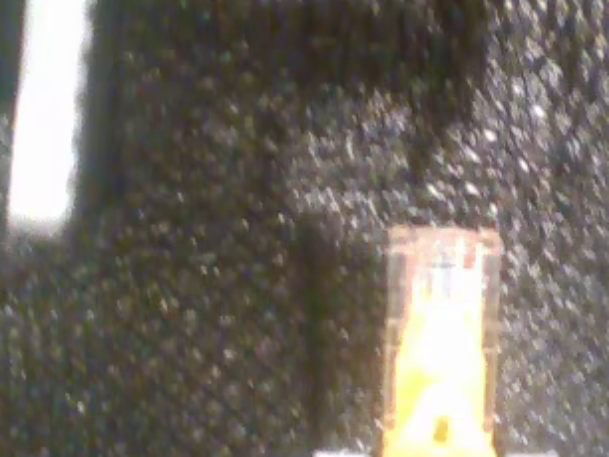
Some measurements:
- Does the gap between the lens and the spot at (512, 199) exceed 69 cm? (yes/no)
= No.
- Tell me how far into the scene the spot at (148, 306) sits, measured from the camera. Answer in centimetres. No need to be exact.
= 41
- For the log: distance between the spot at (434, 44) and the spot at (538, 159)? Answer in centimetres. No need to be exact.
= 5
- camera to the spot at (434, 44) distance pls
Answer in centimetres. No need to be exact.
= 41
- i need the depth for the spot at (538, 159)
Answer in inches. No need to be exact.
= 16
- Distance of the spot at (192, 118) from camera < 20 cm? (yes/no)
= No.
